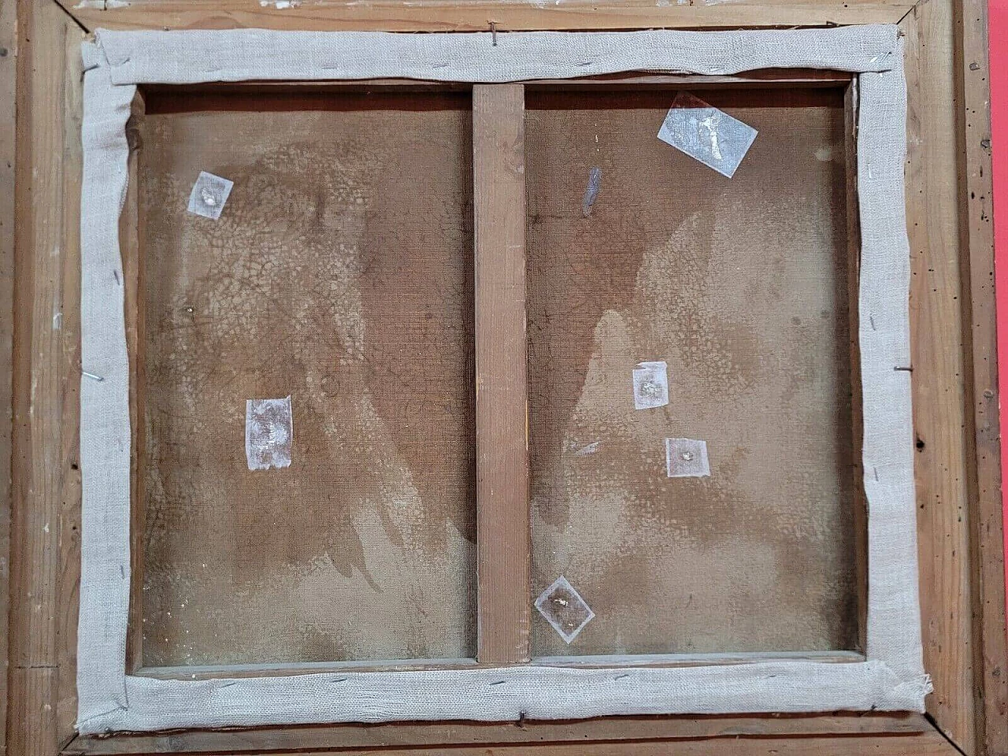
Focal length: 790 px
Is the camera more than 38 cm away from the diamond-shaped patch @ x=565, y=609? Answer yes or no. yes
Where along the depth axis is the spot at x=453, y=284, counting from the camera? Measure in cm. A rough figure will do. about 62 cm
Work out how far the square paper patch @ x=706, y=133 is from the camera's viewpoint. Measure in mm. about 626 mm
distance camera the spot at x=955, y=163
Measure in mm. about 612 mm
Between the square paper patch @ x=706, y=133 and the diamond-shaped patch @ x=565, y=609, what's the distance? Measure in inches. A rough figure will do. about 15 in
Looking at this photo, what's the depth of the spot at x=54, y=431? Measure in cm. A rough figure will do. about 60 cm
